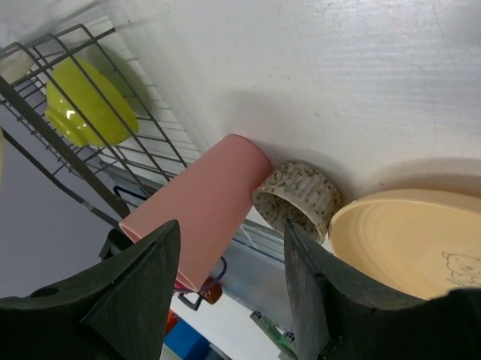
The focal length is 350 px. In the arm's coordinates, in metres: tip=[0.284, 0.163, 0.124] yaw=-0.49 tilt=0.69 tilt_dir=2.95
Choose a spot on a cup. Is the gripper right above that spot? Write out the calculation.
Cup: pixel (197, 208)
Where the gripper would land: (358, 80)
Error right in the picture ≈ -0.063 m
Error up in the picture ≈ -0.113 m
Picture right, in the arm's axes = (cos(yaw), sin(yaw)) = (cos(-0.49), sin(-0.49)) = (0.882, -0.471)
Picture up, in the arm's axes = (-sin(yaw), cos(yaw)) = (0.471, 0.882)
Move = error right × picture right + error up × picture up = -0.063 × (0.882, -0.471) + (-0.113) × (0.471, 0.882) = (-0.109, -0.070) m
Target = tip + move = (0.284, 0.163) + (-0.109, -0.070) = (0.175, 0.093) m
Distance to move = √((-0.109)² + (-0.070)²) = 0.130 m
Lined up (within 0.02 m)? 0.130 ≥ 0.02, so no
